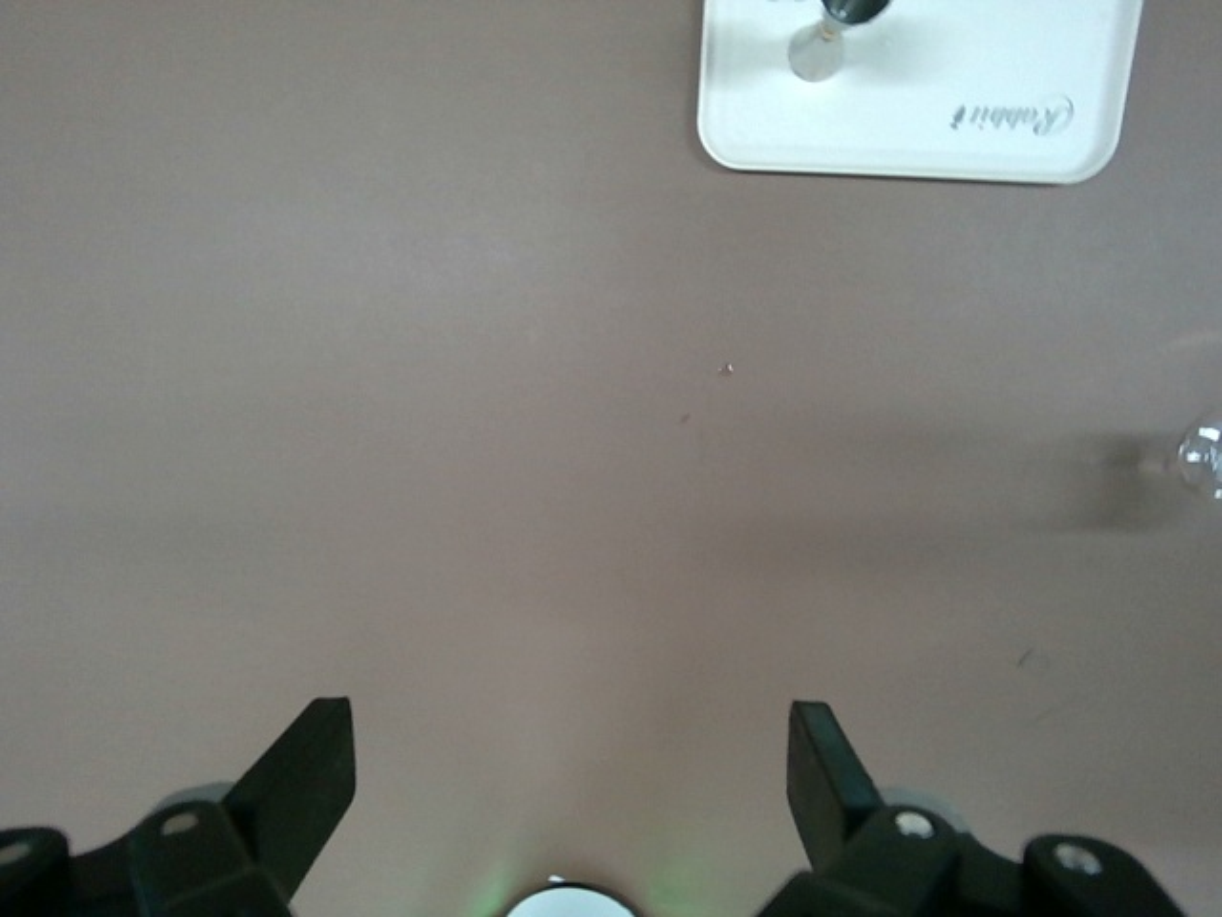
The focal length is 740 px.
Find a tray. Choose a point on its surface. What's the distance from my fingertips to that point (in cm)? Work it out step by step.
Where the fingertips would meet: pixel (570, 746), depth ≈ 16.4 cm
Tray: pixel (993, 134), depth ≈ 55.0 cm
Ahead = object depth − fingertip depth = 55.0 − 16.4 = 38.6 cm
Right of the fingertips ≈ 29.3 cm
Down from the fingertips ≈ -31.1 cm
Distance = √(ahead² + right² + down²) = √(38.6² + 29.3² + (-31.1)²) = 57.6 cm
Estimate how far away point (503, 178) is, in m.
0.578
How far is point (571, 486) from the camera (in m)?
0.623
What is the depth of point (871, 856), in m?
0.099
